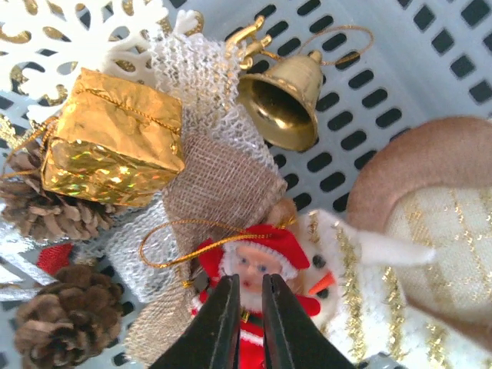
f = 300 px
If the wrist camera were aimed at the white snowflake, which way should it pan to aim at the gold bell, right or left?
right

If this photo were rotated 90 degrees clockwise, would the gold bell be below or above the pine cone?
below

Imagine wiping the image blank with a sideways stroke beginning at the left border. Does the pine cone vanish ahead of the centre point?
yes

